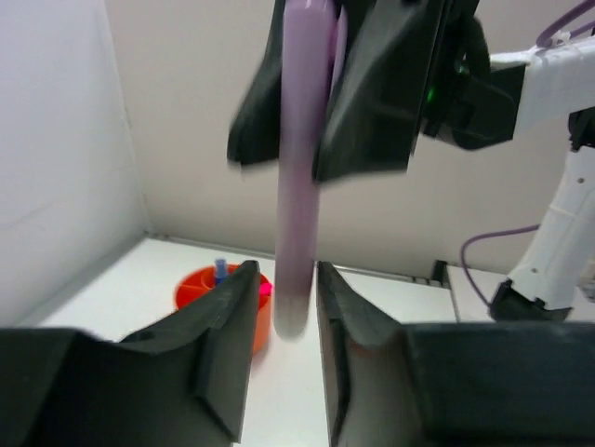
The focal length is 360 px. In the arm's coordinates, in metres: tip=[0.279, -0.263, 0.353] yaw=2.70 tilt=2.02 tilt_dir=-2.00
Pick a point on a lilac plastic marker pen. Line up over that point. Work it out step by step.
Lilac plastic marker pen: pixel (309, 19)
Spot straight below the gripper: (285, 267)
Error right in the picture ≈ 0.007 m
Error up in the picture ≈ -0.014 m, after correcting for the viewing angle (in raw pixels, the point is above the landing spot)
Picture right, in the arm's axes = (cos(yaw), sin(yaw)) = (cos(2.70), sin(2.70)) = (-0.904, 0.427)
Picture up, in the arm's axes = (-sin(yaw), cos(yaw)) = (-0.427, -0.904)
Move = error right × picture right + error up × picture up = 0.007 × (-0.904, 0.427) + (-0.014) × (-0.427, -0.904) = (0.000, 0.016) m
Goal = tip + move = (0.279, -0.263) + (0.000, 0.016) = (0.279, -0.247) m
Distance to move = √(0.000² + 0.016²) = 0.016 m
Lined up to begin with (within 0.02 m)? 0.016 < 0.02, so yes
